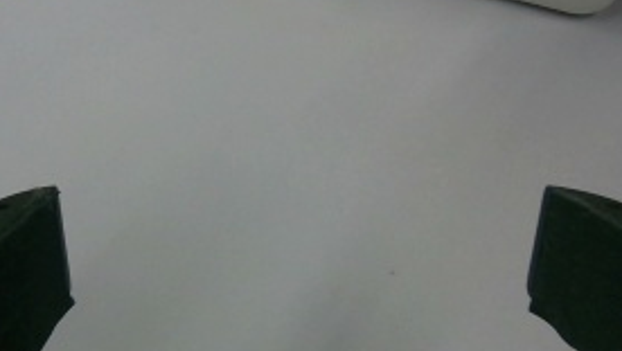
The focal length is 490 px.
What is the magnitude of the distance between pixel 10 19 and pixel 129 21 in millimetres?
87

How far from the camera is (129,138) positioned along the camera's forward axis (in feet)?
0.820

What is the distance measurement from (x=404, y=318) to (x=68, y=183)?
0.545ft

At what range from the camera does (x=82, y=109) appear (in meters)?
0.264

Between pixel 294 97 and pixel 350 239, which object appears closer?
pixel 350 239

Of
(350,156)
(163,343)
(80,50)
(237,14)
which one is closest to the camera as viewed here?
(163,343)

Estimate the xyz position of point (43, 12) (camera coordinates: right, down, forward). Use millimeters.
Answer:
(-191, -117, 329)

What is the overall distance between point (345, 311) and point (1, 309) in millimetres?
142

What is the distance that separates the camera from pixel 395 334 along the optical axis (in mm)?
187

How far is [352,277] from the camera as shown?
202mm

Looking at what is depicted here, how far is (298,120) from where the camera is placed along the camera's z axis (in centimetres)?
26.2

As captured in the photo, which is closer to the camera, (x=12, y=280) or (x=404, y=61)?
(x=12, y=280)

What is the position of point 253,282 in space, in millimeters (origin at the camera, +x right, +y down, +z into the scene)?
(-24, 43, 198)

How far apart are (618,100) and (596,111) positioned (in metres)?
0.017

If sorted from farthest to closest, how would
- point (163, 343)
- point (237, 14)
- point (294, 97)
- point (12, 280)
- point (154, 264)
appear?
point (237, 14), point (294, 97), point (154, 264), point (163, 343), point (12, 280)

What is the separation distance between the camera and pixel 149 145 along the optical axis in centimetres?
24.8

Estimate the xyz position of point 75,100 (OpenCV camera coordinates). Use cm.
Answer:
(-13.6, -4.4, 26.9)

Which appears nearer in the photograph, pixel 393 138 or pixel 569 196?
pixel 569 196

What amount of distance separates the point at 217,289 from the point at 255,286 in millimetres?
15

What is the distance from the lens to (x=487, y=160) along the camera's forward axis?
0.245 m

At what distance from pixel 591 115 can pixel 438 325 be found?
0.498 ft

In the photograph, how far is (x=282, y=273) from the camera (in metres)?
0.202

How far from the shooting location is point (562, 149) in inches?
9.91
